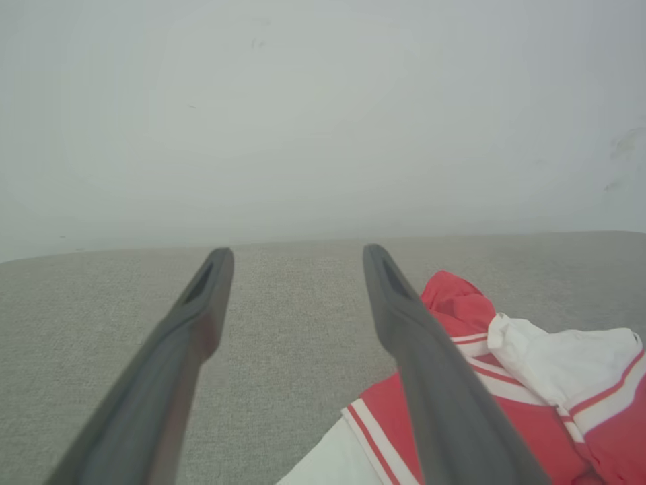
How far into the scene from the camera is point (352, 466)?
0.684ft

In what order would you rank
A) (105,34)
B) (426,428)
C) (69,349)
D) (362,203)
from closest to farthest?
(426,428)
(69,349)
(105,34)
(362,203)

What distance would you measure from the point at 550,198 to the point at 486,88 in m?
0.286

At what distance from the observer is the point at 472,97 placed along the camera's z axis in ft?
1.827

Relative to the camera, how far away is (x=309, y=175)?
580 millimetres

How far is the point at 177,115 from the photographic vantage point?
0.503 m

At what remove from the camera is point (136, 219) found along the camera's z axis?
57.7cm

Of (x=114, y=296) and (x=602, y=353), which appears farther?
(x=114, y=296)

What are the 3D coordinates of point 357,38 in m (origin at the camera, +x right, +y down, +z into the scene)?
(0.052, -0.311, 0.489)

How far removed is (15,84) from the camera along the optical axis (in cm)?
44.8

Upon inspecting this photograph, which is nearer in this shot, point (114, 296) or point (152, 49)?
point (114, 296)

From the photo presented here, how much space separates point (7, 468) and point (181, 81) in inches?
19.07

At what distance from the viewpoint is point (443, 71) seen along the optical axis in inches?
20.88

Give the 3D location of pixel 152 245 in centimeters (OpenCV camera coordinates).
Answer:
(-32.0, 0.6, 60.4)

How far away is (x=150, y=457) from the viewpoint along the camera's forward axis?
0.177ft

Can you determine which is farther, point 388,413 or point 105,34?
point 105,34

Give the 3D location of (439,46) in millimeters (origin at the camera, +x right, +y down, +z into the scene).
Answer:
(184, -310, 511)

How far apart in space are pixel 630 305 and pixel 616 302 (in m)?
0.013

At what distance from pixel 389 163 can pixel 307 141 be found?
0.153 metres

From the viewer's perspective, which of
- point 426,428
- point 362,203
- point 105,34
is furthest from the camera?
point 362,203

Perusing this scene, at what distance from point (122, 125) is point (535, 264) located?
0.628 m

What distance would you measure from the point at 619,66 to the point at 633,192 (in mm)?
287

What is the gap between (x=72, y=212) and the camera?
555 millimetres
